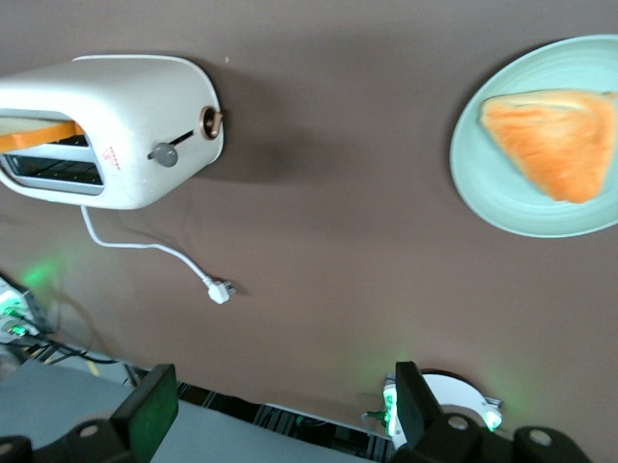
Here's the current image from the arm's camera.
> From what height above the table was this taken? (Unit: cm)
41.8
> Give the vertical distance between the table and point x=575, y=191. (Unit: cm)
3.3
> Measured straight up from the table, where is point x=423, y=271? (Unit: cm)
0.0
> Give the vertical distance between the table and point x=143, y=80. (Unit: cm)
9.8
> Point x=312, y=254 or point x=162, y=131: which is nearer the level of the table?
point x=312, y=254
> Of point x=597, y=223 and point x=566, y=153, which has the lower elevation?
point x=597, y=223
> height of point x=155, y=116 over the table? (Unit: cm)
12.2
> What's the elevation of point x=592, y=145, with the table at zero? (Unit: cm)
3.4
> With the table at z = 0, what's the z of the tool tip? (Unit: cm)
32.7
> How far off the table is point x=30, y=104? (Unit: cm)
16.2
